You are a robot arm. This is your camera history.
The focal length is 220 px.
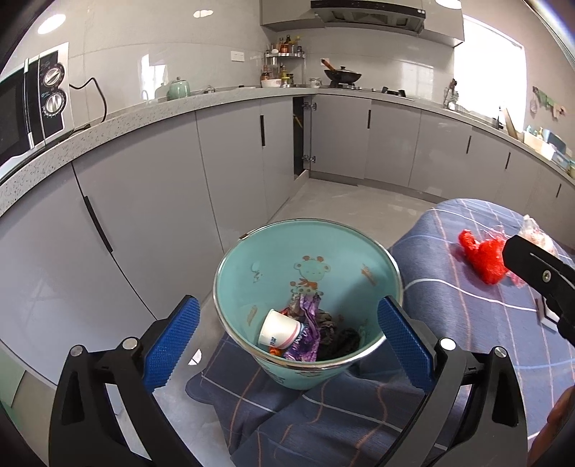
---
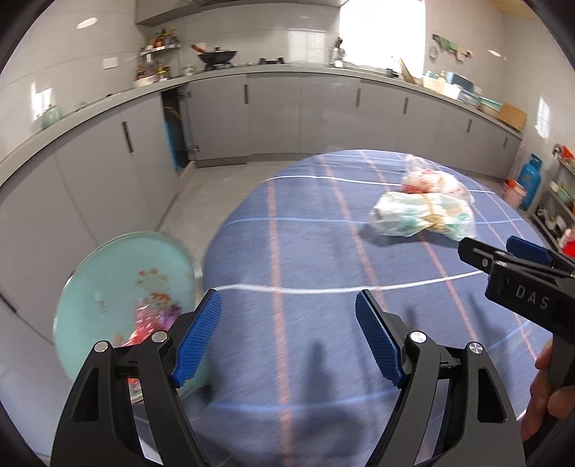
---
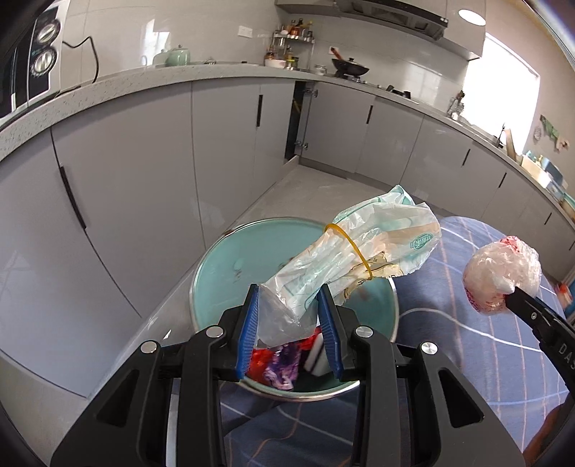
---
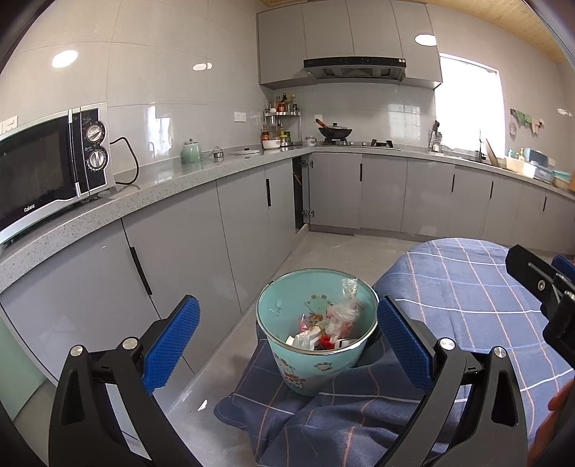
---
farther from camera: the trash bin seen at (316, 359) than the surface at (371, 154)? No.
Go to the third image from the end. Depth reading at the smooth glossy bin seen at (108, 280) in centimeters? The distance from the camera to the smooth glossy bin seen at (108, 280) is 25.1 cm.
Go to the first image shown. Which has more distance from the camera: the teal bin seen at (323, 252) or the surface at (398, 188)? Of the surface at (398, 188) and the teal bin seen at (323, 252), the one sitting further away is the surface at (398, 188).
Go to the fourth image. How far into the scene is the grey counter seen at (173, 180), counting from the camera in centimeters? The grey counter seen at (173, 180) sits 54.7 cm from the camera.
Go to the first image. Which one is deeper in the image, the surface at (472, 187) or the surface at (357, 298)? Of the surface at (357, 298) and the surface at (472, 187), the camera is farther from the surface at (472, 187).
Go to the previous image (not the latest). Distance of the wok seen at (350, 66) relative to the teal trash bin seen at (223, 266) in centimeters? The wok seen at (350, 66) lies at a distance from the teal trash bin seen at (223, 266) of about 180.0 cm.
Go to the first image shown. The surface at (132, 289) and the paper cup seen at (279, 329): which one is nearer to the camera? Depth-wise, of the surface at (132, 289) and the paper cup seen at (279, 329), the nearer is the paper cup seen at (279, 329).
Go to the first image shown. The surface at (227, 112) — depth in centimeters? Relative to the camera, the surface at (227, 112) sits at a depth of 68.3 cm.
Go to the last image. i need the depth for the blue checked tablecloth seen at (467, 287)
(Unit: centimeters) In camera coordinates, the blue checked tablecloth seen at (467, 287) has a depth of 34.0 cm.
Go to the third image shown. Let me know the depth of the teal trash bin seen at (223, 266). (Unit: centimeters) Along the camera's viewing axis, the teal trash bin seen at (223, 266) is 26.9 cm out.
